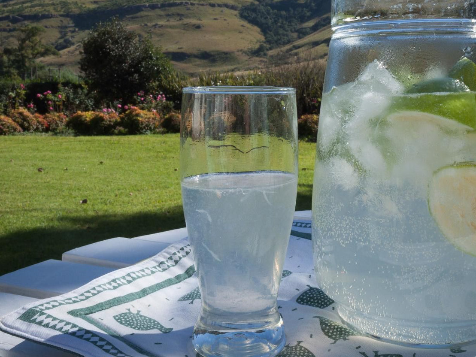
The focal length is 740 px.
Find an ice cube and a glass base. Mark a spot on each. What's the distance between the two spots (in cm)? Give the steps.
Ice cube: at (380, 79), depth ≈ 42.5 cm
Glass base: at (418, 329), depth ≈ 40.2 cm
Gap in the image plane ≈ 13.8 cm
Depth gap = 42.5 - 40.2 = 2.3 cm
Total distance = √(gap in the image plane² + depth gap²) = √(13.8² + 2.3²) = 14.0 cm
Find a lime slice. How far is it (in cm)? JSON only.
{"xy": [468, 207], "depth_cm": 39.6}
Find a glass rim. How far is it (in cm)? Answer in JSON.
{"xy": [239, 89], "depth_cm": 41.5}
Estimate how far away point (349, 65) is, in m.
0.446
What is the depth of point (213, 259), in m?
0.412
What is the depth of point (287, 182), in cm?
42.4
